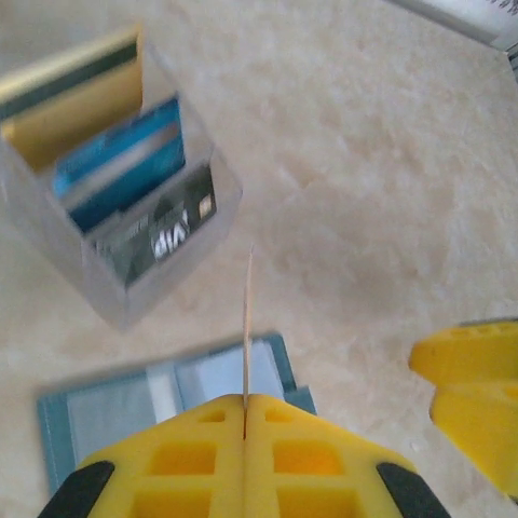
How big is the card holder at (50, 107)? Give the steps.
Physical span ≈ 14.4 cm
Edge pixels: (36, 64), (181, 281)
Span in the image = √((181 - 36)² + (281 - 64)²) = 261 px
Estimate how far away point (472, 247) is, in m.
0.47
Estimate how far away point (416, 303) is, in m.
0.39
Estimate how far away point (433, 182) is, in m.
0.46
